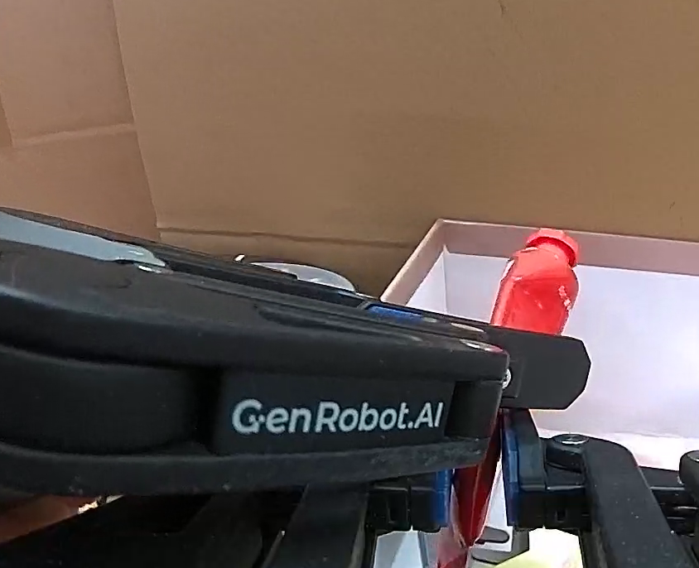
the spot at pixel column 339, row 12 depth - 22.4 centimeters
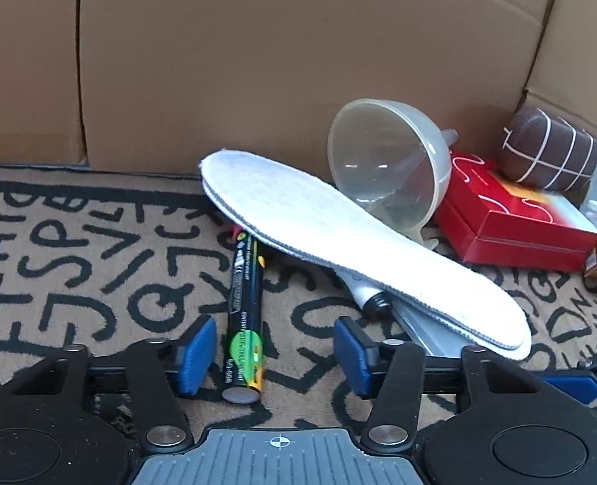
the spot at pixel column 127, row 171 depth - 25.4 centimeters
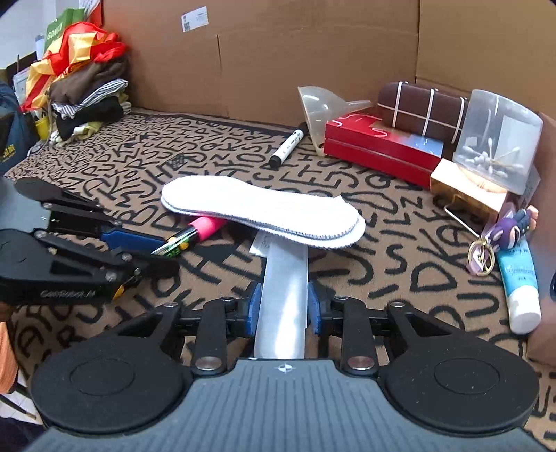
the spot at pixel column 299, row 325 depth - 12.5 centimeters
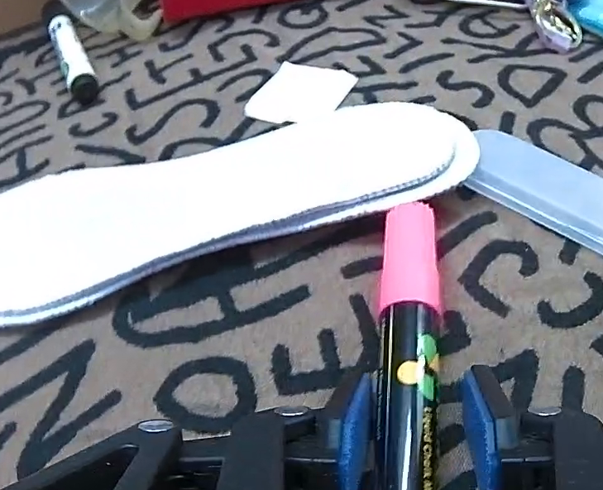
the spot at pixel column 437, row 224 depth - 21.2 centimeters
